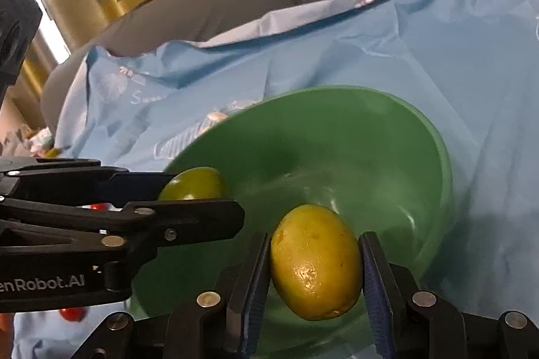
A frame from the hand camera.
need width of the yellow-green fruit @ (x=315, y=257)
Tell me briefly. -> Around 1.2 inches, I'd say.
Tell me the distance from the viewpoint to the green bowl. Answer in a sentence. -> It's about 9.7 inches away.
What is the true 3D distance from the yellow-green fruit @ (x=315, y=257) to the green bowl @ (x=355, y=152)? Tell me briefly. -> Estimated: 6.2 inches.
